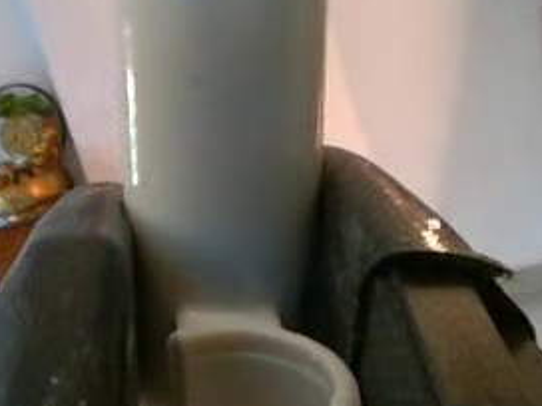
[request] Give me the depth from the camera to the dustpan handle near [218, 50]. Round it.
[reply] Close to 8 centimetres.
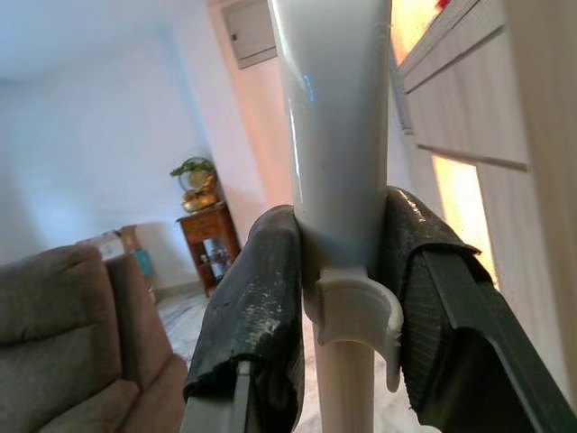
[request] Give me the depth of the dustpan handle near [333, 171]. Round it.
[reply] Close to 7 centimetres.
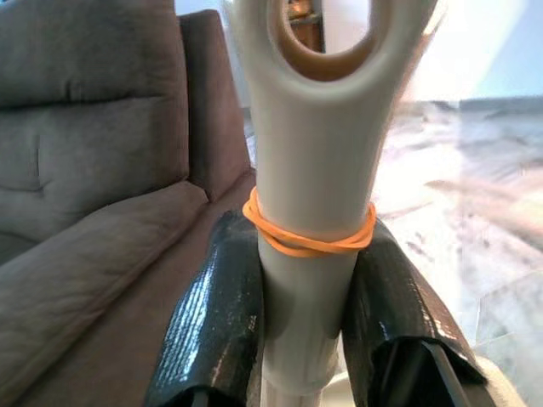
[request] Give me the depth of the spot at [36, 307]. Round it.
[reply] Close to 45 centimetres.
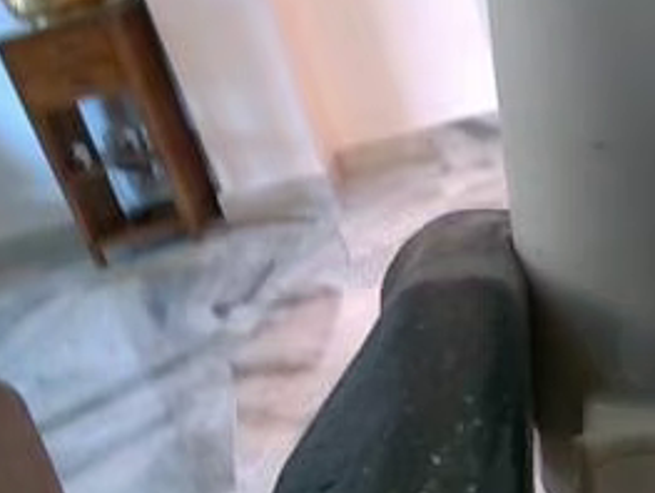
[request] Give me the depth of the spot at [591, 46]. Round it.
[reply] Close to 7 centimetres.
